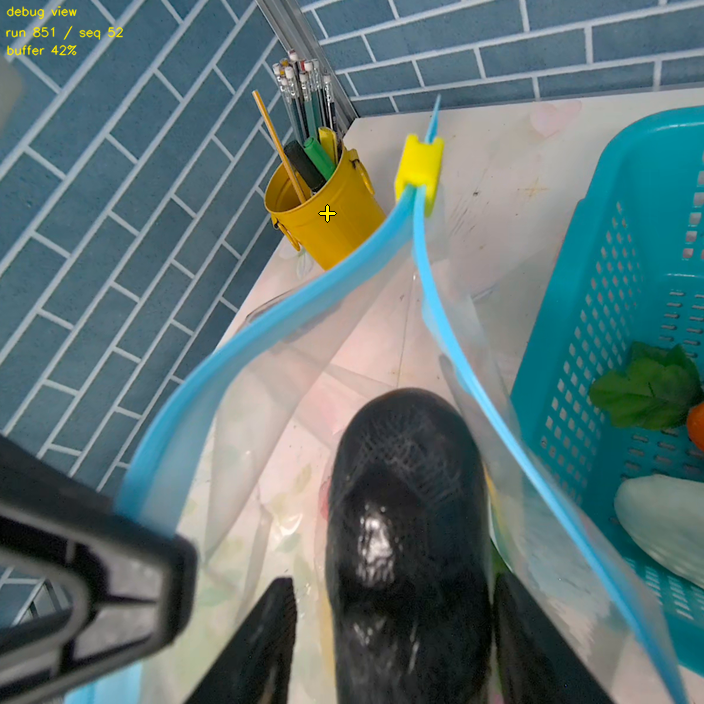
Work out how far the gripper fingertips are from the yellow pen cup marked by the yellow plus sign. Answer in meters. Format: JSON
{"value_m": 0.347}
